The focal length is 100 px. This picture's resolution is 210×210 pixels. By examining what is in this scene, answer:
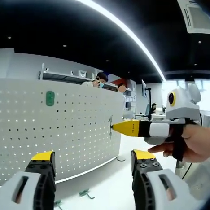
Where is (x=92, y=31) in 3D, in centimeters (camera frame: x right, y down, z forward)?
(-23.5, -175.9, 176.1)

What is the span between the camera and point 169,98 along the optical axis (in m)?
0.17

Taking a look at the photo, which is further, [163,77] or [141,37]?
[163,77]

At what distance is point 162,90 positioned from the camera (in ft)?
16.31

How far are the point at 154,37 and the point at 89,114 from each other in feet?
9.44

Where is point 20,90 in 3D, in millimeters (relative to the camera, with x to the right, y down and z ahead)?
(-220, -42, 174)

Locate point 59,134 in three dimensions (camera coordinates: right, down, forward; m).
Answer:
(-0.140, 0.092, 0.262)

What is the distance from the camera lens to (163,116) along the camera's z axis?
2.92 meters

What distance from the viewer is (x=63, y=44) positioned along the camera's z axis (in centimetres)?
204.3

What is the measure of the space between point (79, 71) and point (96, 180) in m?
2.75

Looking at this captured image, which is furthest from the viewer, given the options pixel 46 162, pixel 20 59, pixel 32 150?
pixel 20 59

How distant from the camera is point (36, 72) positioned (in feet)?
6.73

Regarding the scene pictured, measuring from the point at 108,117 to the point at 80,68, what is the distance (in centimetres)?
316.6

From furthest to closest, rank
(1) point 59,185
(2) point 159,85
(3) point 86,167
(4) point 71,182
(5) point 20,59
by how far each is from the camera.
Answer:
(2) point 159,85 > (5) point 20,59 > (3) point 86,167 > (4) point 71,182 > (1) point 59,185

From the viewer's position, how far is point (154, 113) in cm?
363.8

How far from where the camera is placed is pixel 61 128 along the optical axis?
0.27 m

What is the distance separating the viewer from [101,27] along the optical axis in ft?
5.47

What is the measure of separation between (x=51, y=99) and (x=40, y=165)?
22.3 cm

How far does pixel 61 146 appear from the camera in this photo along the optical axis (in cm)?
26.5

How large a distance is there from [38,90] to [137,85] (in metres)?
5.80

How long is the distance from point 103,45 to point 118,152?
8.887ft
